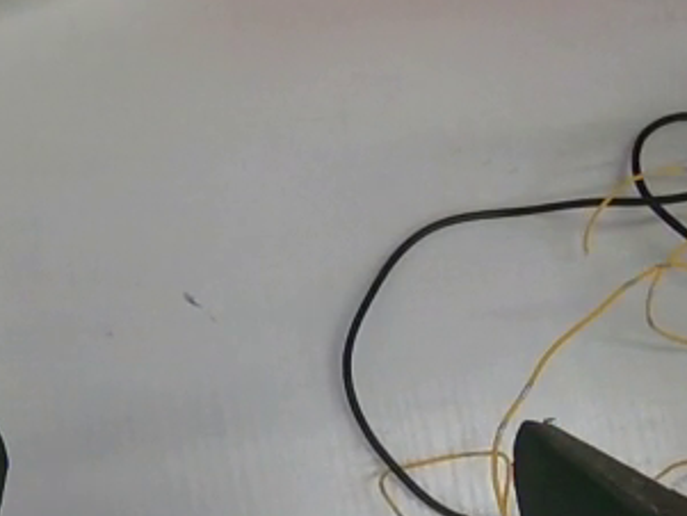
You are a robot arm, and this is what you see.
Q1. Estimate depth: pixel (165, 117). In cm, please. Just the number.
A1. 36.1

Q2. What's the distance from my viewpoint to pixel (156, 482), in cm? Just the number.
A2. 32.2

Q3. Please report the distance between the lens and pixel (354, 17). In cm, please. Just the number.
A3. 37.9

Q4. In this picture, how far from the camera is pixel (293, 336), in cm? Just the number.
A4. 34.0

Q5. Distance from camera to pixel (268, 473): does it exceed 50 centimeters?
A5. no

